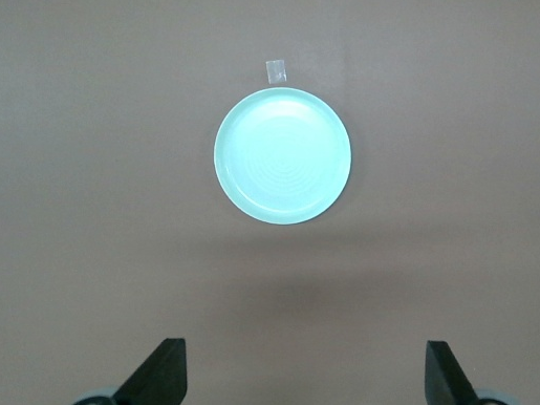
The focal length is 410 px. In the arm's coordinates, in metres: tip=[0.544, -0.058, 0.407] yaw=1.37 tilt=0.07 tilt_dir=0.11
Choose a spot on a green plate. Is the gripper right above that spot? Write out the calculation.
Green plate: at (284, 156)
Where the gripper would land: (318, 193)
Gap right in the picture ≈ -0.047 m
Gap up in the picture ≈ 0.054 m
Picture right, in the arm's axes = (cos(yaw), sin(yaw)) = (cos(1.37), sin(1.37)) = (0.199, 0.980)
Picture up, in the arm's axes = (-sin(yaw), cos(yaw)) = (-0.980, 0.199)
Move = gap right × picture right + gap up × picture up = -0.047 × (0.199, 0.980) + 0.054 × (-0.980, 0.199) = (-0.062, -0.035) m
Goal = tip + move = (0.544, -0.058) + (-0.062, -0.035) = (0.482, -0.093) m
Distance to move = √((-0.062)² + (-0.035)²) = 0.071 m
Lined up (within 0.02 m)? 0.071 ≥ 0.02, so no
